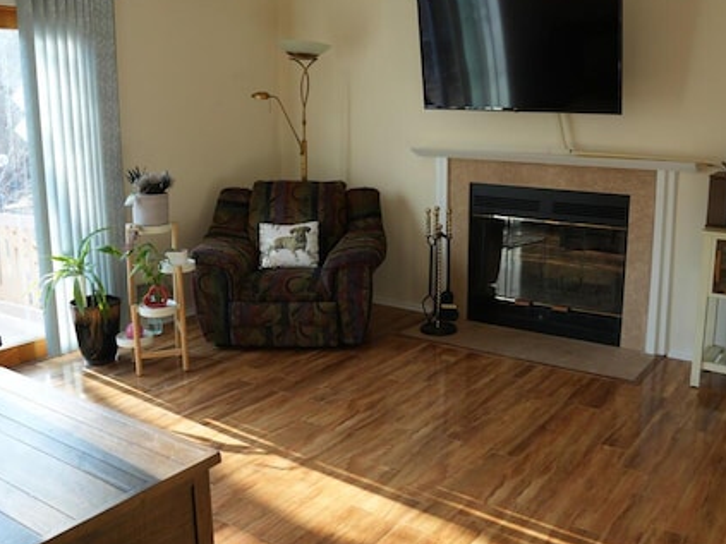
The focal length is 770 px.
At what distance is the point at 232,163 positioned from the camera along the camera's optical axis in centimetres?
550

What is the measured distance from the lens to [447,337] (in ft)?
15.7

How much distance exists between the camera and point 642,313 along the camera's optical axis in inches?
174

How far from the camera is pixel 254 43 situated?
18.0 feet

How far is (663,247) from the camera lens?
14.0 feet

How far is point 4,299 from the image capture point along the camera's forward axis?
4.40 meters

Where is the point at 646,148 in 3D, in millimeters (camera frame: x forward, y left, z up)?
(4252, -1591, 694)

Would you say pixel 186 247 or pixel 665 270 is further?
pixel 186 247

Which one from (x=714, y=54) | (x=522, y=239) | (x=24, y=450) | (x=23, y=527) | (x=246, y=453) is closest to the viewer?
(x=23, y=527)

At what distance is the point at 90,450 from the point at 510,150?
3.18 metres

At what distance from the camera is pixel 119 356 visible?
4.53 meters

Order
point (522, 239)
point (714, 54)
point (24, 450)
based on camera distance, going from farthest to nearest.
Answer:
point (522, 239) > point (714, 54) > point (24, 450)

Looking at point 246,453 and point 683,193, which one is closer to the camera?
point 246,453

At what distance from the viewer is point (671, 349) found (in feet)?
14.3

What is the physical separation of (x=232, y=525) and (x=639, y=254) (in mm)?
2784

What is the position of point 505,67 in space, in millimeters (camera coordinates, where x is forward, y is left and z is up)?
(4374, -817, 1170)

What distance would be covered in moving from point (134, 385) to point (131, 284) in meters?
0.55

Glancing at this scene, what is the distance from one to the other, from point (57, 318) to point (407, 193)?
7.62 feet

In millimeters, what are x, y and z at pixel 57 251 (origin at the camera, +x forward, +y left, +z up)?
(4455, 1716, 118)

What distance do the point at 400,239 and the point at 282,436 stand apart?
87.4 inches

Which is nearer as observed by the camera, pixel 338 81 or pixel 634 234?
pixel 634 234

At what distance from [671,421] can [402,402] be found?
1272 mm

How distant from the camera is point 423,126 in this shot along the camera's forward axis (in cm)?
510
